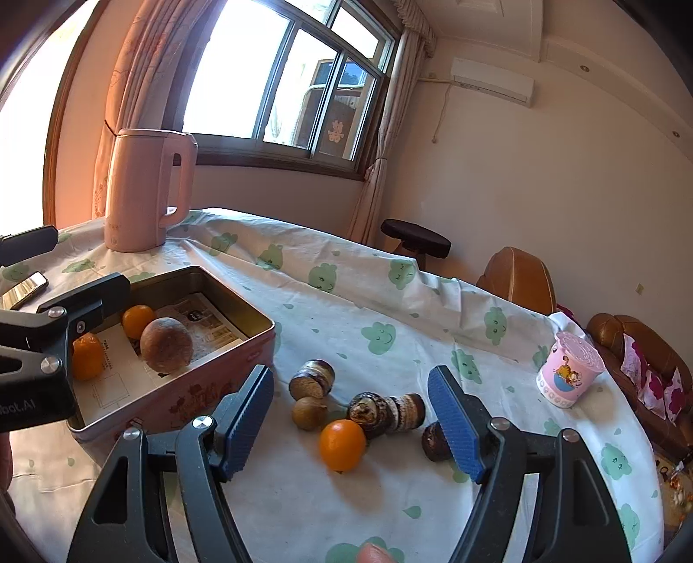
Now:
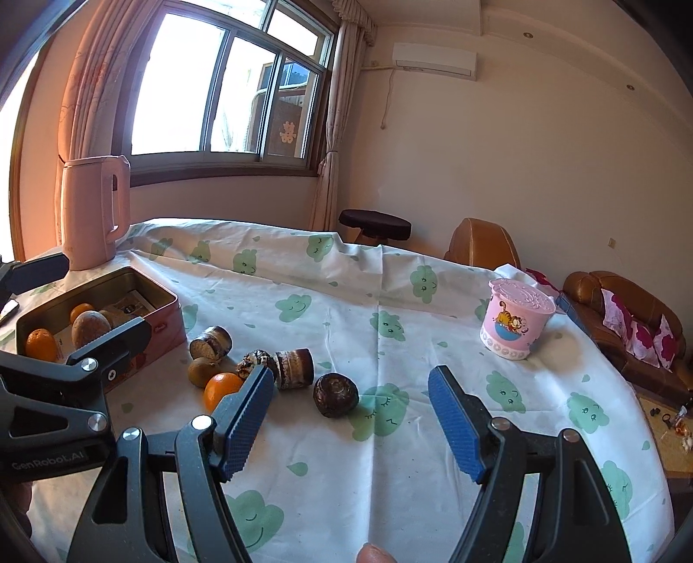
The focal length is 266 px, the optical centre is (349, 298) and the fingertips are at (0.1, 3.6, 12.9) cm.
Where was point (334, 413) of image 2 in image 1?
[439, 458]
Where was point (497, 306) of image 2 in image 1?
[560, 359]
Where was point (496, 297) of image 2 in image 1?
[561, 351]
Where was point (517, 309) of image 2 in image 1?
[577, 365]
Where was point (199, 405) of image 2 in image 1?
[306, 449]
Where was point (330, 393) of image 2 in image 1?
[439, 440]
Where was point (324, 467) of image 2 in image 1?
[434, 509]
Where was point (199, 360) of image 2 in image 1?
[307, 401]
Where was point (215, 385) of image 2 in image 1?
[335, 434]
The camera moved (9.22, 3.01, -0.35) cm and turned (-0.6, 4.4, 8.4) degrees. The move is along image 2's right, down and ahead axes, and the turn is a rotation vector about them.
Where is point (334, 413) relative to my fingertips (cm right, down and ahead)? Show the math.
In image 1: (439, 458)
Lens distortion: too large to triangulate
Estimated depth ~ 19.3 cm
Right of the camera ~ -1.2 cm
Down from the camera ~ 8.9 cm
From the fingertips = (right, down, depth) - fingertips = (-1.2, 8.9, 19.3) - (0.1, 3.6, 12.9) = (-1.3, 5.3, 6.4) cm
Is that point where the fingertips would close? no
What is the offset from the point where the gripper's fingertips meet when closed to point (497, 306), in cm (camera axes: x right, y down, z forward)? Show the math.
In image 1: (560, 359)
Lens distortion: too large to triangulate
Estimated depth ~ 30.6 cm
Right of the camera ~ 19.2 cm
Down from the camera ~ 1.0 cm
From the fingertips = (right, down, depth) - fingertips = (19.2, 1.0, 30.6) - (0.1, 3.6, 12.9) = (19.1, -2.6, 17.7) cm
Is that point where the fingertips would close? no
